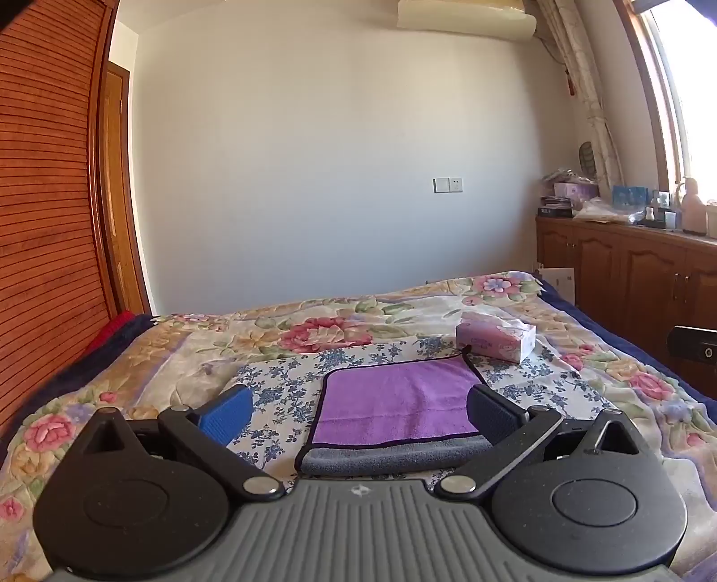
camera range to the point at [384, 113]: 168.0 centimeters
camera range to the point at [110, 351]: 74.7 centimeters
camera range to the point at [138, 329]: 92.5 centimeters
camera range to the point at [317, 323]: 103.2 centimeters
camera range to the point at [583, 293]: 150.4 centimeters
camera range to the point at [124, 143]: 151.1 centimeters
